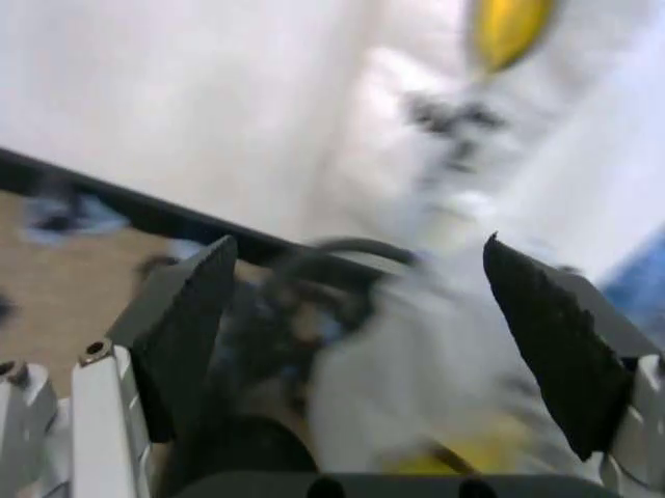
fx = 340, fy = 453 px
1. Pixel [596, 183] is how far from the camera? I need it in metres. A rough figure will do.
0.51 metres
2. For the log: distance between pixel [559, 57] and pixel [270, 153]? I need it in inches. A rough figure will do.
13 inches
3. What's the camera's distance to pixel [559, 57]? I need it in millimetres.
369 millimetres
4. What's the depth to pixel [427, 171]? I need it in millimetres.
316 millimetres
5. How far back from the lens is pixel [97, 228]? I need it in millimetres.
449 millimetres
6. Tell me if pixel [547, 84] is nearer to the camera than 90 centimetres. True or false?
true
